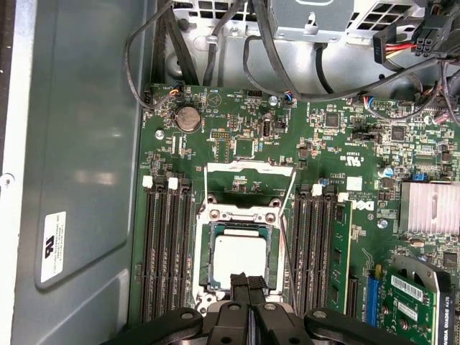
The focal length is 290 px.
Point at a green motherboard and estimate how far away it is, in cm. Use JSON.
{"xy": [228, 156], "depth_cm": 24.2}
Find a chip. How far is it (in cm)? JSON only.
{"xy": [331, 122], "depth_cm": 24.3}
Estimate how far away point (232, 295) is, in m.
0.132
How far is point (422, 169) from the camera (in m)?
0.243
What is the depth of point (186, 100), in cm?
24.3
